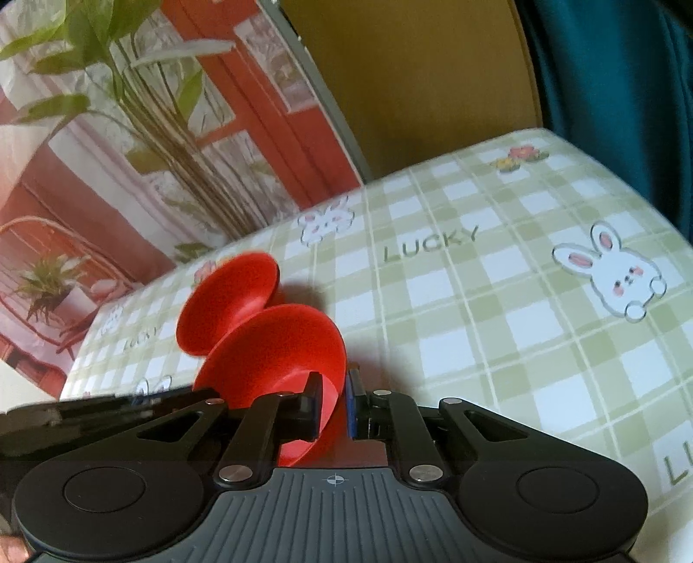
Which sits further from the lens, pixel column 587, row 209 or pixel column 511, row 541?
pixel column 587, row 209
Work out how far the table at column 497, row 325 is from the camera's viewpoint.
approx. 0.207 m
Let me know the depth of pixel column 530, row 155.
approx. 0.309 m
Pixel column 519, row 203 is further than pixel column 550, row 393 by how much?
approx. 0.109 m
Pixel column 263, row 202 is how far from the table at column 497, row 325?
approx. 0.404 m
